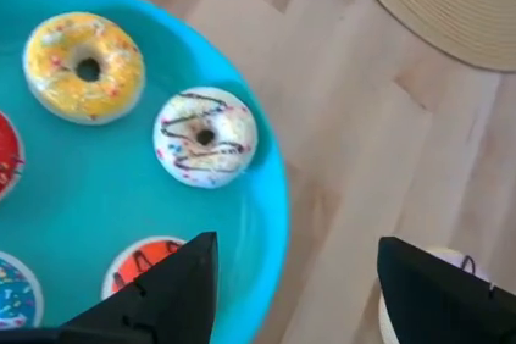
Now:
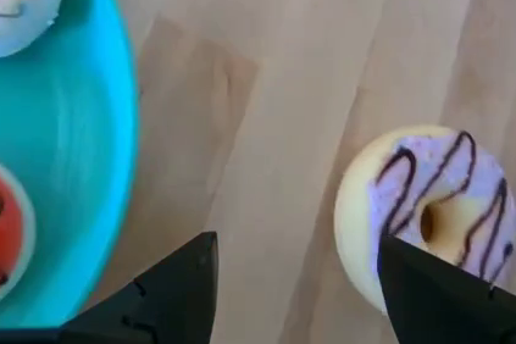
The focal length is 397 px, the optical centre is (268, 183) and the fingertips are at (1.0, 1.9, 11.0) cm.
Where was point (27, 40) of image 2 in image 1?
[230, 181]
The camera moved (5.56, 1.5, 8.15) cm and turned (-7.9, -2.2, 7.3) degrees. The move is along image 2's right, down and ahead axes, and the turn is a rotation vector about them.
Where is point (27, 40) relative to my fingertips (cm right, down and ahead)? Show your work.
Match in image 1: (230, 181)
Lens distortion: small
Corrected for the turn = (230, 181) rotated by (7.9, 2.2, -7.3) degrees = (242, 130)
Parallax in x = 242 − 27 = 215 px
Pixels from centre = 242 − 268 = -26 px
Depth = (focal length × move right − pixels from centre × move ahead) ÷ parallax = (397 × 5.56 − (-26) × 8.15) ÷ 215 = (2207.32 − (-211.9)) ÷ 215 = 2419.22 ÷ 215 = 11.3 cm
Right of the camera = (x − centre x) × depth ÷ focal length = (27 − 268) × 11.3 ÷ 397 = -6.9 cm
Down from the camera = (y − centre y) × depth ÷ focal length = (40 − 183) × 11.3 ÷ 397 = -4.1 cm
From the fingertips = (right, down, depth) − fingertips = (-6.9, -4.1, 11.3) − (1.0, 1.9, 11.0) = (-7.9, -6.0, 0.3) cm
Is that point where the fingertips would close? no
